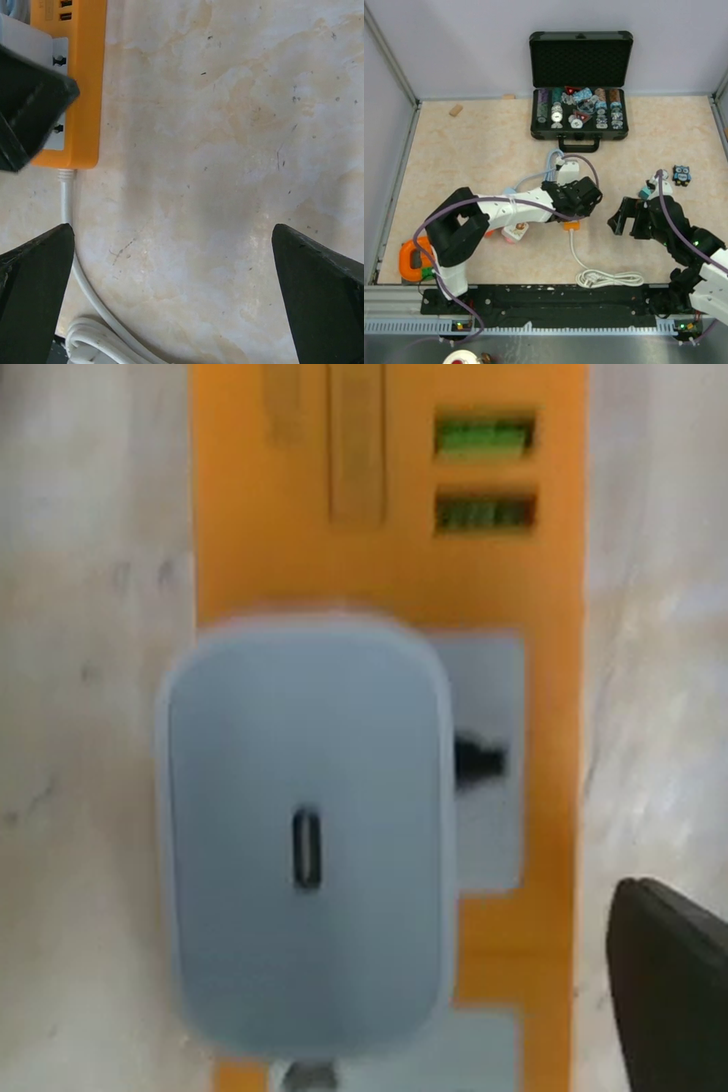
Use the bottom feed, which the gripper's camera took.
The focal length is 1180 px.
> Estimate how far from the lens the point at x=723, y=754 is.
18.5 cm.
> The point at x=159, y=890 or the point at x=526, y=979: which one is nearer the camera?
The point at x=526, y=979.
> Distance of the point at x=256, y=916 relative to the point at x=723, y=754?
10.1 cm.
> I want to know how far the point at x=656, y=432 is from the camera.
17.8 cm.
